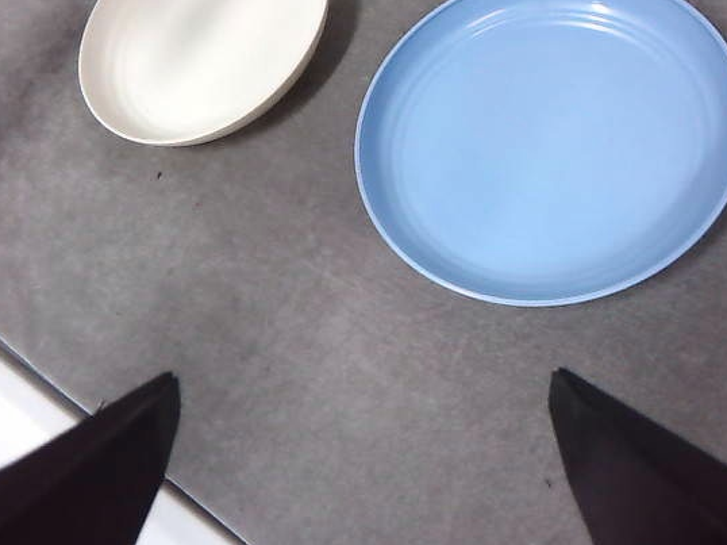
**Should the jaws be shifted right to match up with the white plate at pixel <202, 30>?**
No.

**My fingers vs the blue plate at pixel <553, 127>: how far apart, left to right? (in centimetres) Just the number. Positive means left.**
-10.5

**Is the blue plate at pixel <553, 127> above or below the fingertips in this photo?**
Above.

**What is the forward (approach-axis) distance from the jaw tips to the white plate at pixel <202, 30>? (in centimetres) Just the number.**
37.0

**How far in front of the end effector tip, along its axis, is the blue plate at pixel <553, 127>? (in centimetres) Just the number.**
23.6

